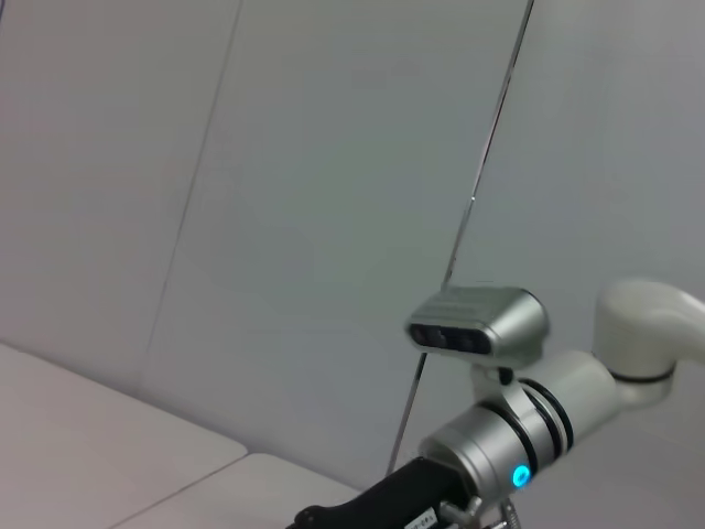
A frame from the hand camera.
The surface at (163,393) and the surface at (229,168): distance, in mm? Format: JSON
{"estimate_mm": 323}
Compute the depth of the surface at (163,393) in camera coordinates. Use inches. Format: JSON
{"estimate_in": 36.5}
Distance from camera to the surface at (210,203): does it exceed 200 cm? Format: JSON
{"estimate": false}
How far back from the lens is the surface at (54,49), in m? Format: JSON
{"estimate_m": 0.976}
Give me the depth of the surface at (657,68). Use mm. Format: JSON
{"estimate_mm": 750}
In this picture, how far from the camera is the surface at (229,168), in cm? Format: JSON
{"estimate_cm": 89.8}
